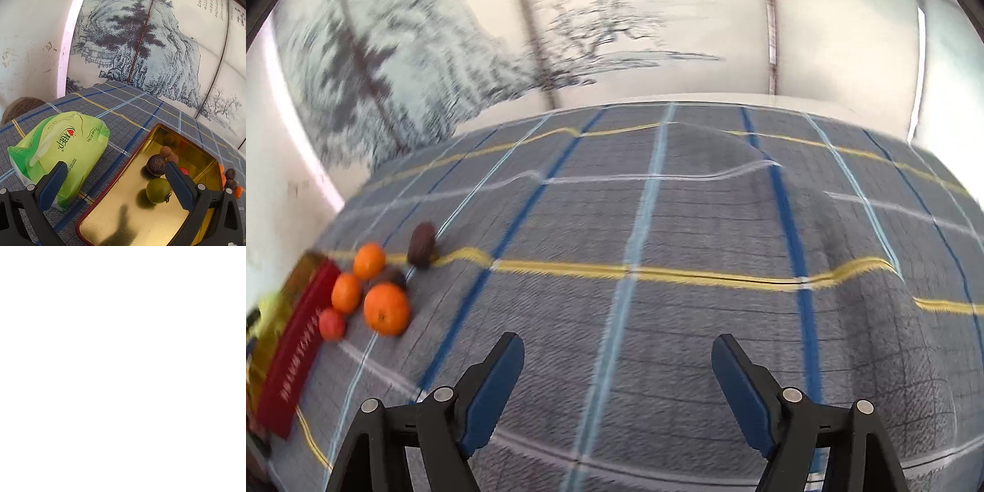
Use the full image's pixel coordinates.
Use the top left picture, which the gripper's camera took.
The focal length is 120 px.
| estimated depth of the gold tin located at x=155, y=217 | 12 cm. |
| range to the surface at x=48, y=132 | 11 cm. |
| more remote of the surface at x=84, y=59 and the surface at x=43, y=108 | The surface at x=84, y=59. |
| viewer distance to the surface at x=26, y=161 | 8 cm. |
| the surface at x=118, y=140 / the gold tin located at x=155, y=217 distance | 16 cm. |
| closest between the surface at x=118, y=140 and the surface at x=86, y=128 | The surface at x=86, y=128. |
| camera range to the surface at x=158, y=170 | 17 cm. |
